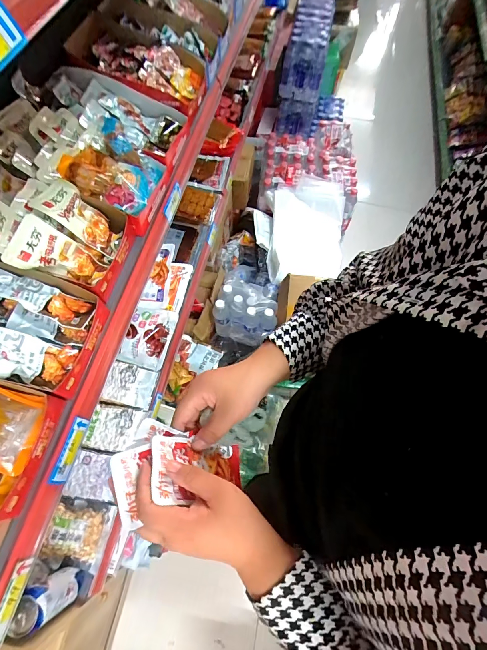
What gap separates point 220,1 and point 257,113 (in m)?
0.859

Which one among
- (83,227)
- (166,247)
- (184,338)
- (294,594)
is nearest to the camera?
(294,594)

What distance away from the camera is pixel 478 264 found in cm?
20.5

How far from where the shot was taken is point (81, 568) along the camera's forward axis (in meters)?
0.673

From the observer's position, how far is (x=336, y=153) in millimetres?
1376

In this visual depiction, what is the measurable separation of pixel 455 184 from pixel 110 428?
31.76 inches

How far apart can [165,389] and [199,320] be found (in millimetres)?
269

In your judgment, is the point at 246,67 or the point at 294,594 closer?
the point at 294,594

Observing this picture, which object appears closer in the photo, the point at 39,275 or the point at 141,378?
the point at 39,275

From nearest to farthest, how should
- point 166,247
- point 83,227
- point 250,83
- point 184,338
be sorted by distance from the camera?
point 83,227, point 166,247, point 184,338, point 250,83

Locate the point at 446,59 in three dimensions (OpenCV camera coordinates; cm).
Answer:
(126.1, -165.2, 194.7)

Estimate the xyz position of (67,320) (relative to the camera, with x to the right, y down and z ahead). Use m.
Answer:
(-0.246, -0.006, 0.438)

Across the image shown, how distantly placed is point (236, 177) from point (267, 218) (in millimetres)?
248

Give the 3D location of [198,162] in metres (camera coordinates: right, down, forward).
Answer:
(-0.165, -0.599, 1.156)

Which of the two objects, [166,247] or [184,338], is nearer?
[166,247]

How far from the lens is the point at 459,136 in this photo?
5.852 ft

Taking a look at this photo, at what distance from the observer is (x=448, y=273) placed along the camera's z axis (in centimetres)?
22.3

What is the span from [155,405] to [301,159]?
3.886 ft

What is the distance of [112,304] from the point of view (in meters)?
0.544

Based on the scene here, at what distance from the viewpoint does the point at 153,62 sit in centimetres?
66.2

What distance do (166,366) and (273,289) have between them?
0.493 m

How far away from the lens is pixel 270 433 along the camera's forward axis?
48.44 inches

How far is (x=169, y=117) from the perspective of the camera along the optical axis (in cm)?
68.5
